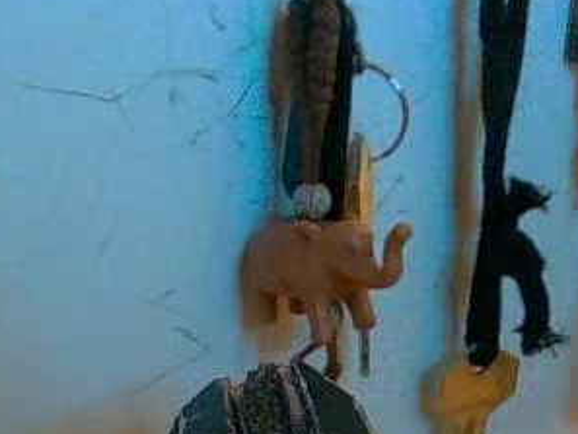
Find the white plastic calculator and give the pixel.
White plastic calculator not visible
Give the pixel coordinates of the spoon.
Not found
How far away does the spot at pixel [510, 230] sit from the point where this was shot (cm)? Round it. Spell it out.
Eighteen centimetres
In terms of distance from the camera, does the spot at pixel [253, 388] exceed the elephant charm?
No
